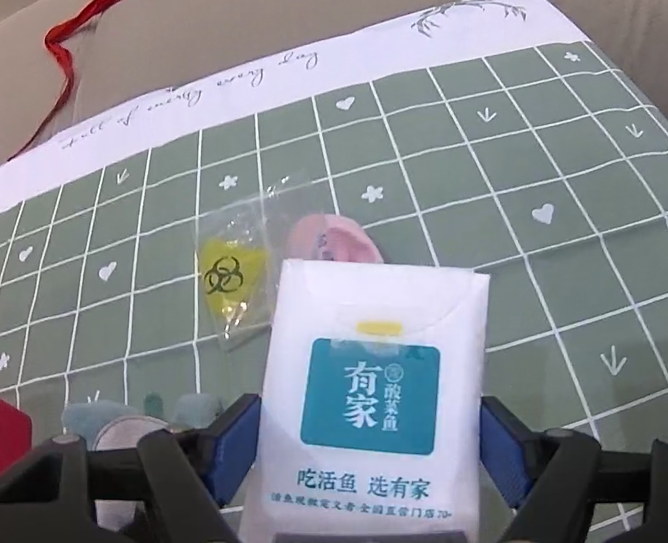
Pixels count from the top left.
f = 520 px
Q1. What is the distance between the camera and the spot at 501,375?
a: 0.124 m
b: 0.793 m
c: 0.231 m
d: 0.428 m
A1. c

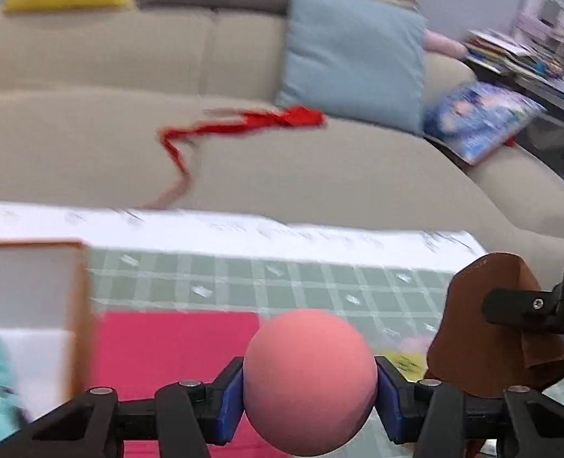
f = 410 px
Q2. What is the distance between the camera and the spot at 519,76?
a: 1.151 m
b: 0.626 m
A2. a

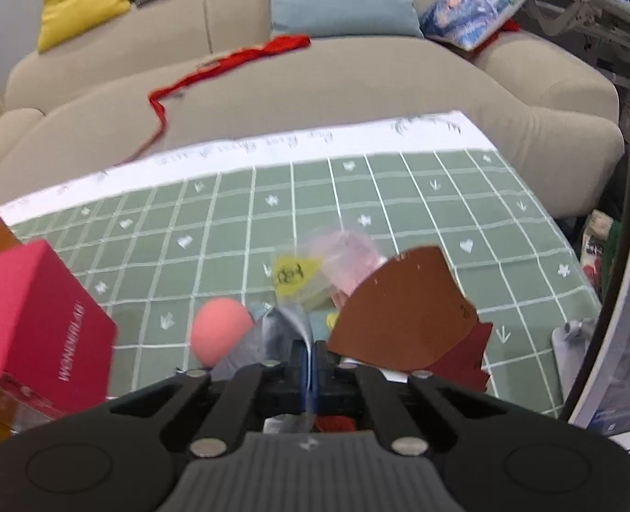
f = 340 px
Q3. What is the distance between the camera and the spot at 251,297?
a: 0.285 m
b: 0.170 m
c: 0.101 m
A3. a

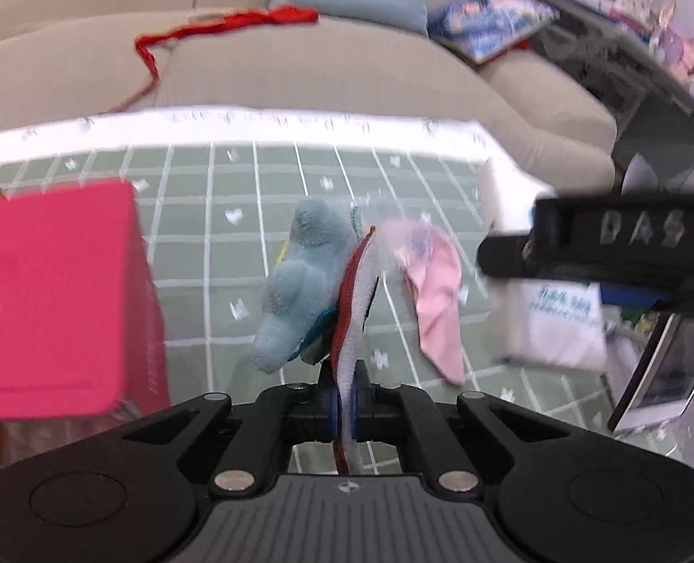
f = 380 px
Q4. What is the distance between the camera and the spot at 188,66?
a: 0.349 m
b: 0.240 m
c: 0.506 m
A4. c

